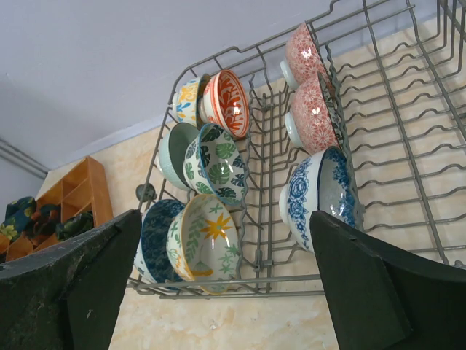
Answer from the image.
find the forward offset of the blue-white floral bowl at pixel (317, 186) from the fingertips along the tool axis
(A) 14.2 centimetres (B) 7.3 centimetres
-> (B) 7.3 centimetres
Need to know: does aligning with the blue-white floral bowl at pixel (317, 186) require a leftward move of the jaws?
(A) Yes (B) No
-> (B) No
